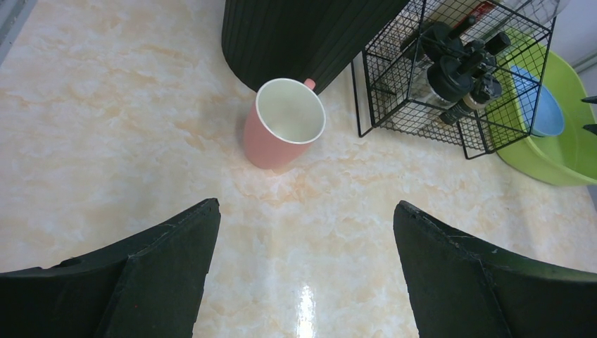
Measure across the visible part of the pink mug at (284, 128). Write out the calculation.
Physical size ≈ 10.0 cm
Endpoints: (284, 78), (284, 165)
Size in the image = 165 - 78 = 87 px
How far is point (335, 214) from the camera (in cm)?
42.4
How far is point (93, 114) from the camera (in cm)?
34.6
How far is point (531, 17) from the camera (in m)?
0.46
